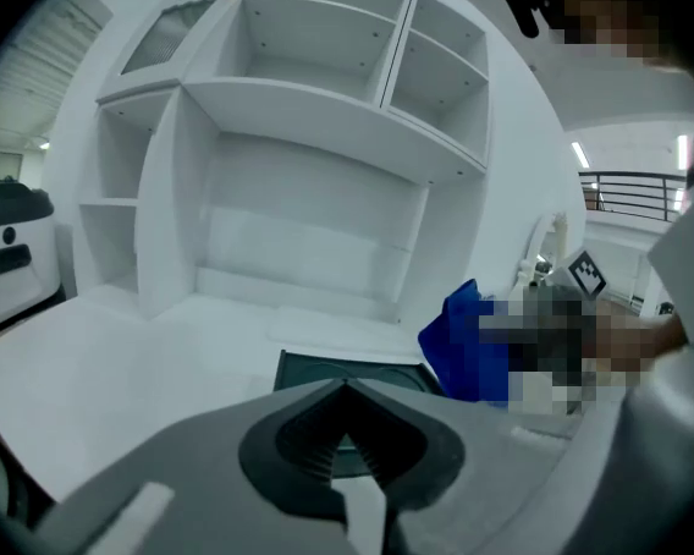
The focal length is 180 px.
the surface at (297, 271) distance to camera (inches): 22.5
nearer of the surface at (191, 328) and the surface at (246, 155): surface at (191, 328)
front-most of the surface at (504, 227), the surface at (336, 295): surface at (504, 227)
